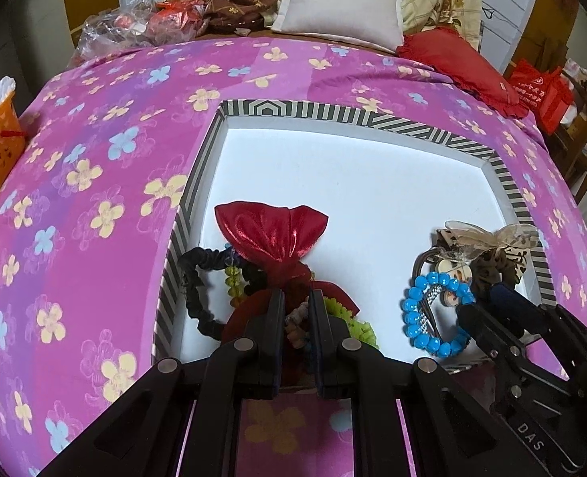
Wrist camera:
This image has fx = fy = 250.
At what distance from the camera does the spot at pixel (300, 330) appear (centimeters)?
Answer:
11.9 cm
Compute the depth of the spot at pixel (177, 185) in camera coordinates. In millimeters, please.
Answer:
195 mm
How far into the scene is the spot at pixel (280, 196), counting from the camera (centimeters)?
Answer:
19.6 cm
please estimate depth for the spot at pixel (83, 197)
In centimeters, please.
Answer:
18.1 cm
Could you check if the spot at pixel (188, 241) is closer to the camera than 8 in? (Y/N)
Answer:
Y
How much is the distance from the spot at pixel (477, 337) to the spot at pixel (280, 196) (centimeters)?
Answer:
17.6 cm
